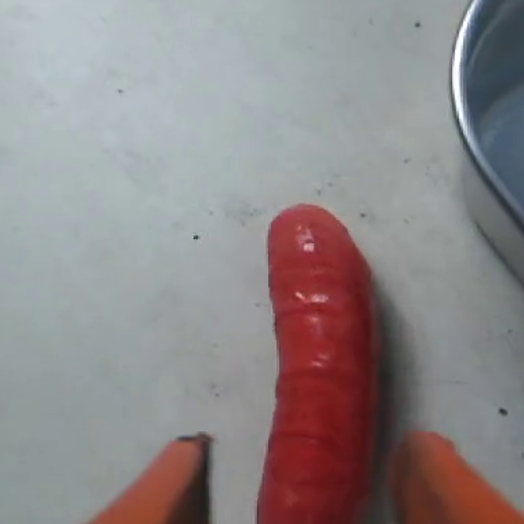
depth from camera for the red sausage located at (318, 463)
Measure in mm. Tell me briefly.
Approximately 165 mm.

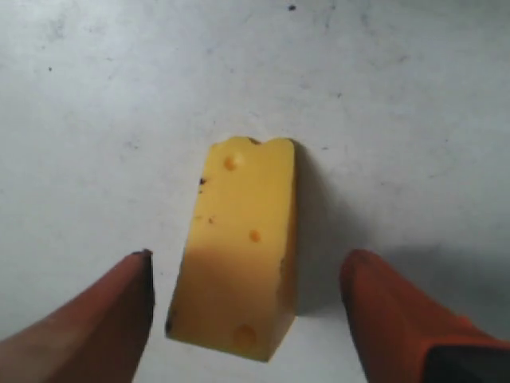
depth from camera for the cheese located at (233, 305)
Measure in mm. Tell me briefly.
Approximately 112 mm.

